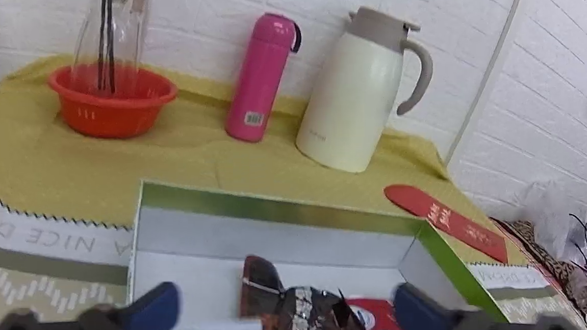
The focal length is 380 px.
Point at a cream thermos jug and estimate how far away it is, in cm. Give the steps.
Pixel: (356, 94)
Edge pixels: (320, 69), (406, 114)
Apparent span = √((406 - 320)² + (114 - 69)²) = 97 px
Real span ≈ 15.2 cm
Depth = focal length · real span / apparent span = 380 · 15.2 / 97 = 59.5 cm
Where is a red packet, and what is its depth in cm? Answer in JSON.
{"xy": [377, 315], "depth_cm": 30.3}
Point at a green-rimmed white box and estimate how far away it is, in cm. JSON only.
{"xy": [282, 206], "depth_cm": 31.6}
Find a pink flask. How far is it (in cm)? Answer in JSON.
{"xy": [259, 78], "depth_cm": 54.7}
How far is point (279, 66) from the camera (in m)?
0.549
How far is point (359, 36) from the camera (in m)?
0.535
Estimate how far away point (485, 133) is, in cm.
79.6
